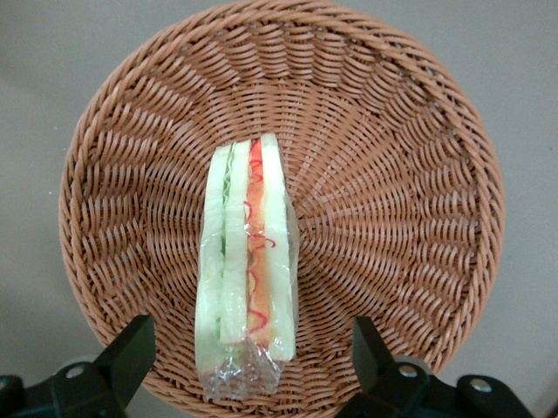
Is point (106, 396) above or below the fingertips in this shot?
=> Point (106, 396) appears below the fingertips in the shot.
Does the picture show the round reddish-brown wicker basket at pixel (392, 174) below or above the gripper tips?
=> In the picture, the round reddish-brown wicker basket at pixel (392, 174) is above the gripper tips.
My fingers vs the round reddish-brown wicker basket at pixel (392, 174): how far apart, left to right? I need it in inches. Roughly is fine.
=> It comes to 4 in right.
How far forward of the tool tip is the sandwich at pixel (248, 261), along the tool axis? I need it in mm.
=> Close to 21 mm.
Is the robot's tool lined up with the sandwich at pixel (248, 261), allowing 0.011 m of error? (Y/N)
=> N.
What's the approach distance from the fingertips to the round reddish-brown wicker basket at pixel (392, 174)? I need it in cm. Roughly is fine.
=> Roughly 10 cm.
